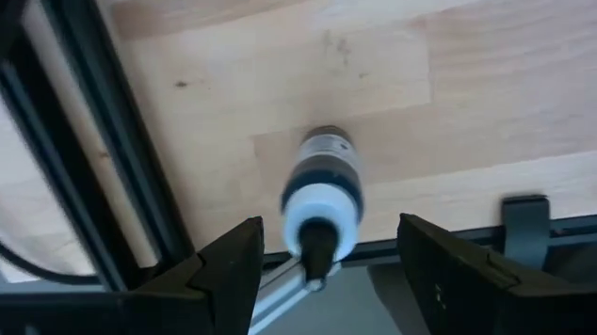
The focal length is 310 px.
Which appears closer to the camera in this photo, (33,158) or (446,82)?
(446,82)

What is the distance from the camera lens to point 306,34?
17.5 cm

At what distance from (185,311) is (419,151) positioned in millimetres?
171

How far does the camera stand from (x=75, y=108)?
20.7cm

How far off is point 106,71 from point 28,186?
12.5 centimetres

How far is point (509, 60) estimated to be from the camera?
0.164 metres

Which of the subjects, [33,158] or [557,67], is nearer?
[557,67]

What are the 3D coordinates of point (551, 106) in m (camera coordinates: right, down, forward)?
(0.142, -0.034, 0.169)

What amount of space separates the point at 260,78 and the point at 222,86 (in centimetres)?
2.5

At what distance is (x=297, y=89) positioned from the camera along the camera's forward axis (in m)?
0.186

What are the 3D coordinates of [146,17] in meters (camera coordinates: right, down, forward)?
(-0.092, -0.091, 0.183)

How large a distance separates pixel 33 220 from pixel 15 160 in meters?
0.053

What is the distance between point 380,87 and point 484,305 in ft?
0.458

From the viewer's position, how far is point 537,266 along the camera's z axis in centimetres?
19.2

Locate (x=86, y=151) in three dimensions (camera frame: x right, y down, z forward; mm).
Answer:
(-153, -11, 219)

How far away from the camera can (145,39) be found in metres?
0.188

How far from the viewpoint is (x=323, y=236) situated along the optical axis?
4.49 inches

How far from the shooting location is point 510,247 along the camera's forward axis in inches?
7.54

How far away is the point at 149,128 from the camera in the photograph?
0.207 meters

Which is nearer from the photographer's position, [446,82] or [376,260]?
[446,82]

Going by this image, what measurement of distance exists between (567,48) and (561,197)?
0.288 feet
